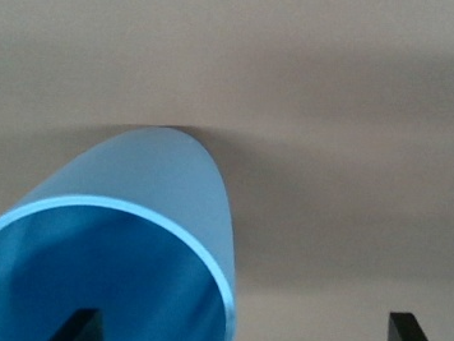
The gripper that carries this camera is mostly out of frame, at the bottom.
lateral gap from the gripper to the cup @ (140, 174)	left by 31 mm
